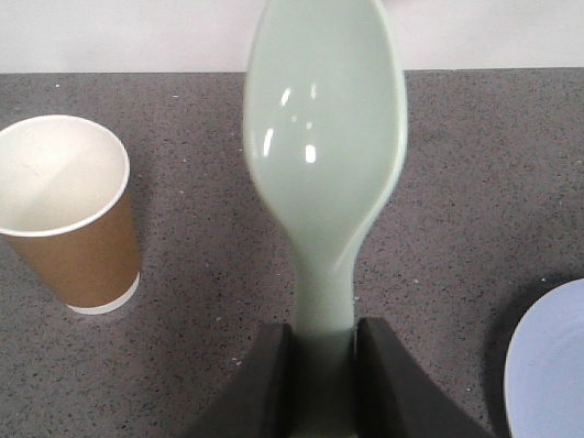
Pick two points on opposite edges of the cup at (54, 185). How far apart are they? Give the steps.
Real size ≈ 12.9 cm
Endpoints: (46, 115), (68, 304)
Size in pixels = √((68 - 46)² + (304 - 115)²) = 190 px
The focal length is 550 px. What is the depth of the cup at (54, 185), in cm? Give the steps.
Distance = focal length · real size / size in pixels = 550 · 12.9 / 190 = 37.3 cm
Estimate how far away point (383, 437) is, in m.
0.087
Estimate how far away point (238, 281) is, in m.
0.435
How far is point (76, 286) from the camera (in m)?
0.358
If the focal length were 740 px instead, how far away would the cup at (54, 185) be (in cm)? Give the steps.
Distance = focal length · real size / size in pixels = 740 · 12.9 / 190 = 50.2 cm
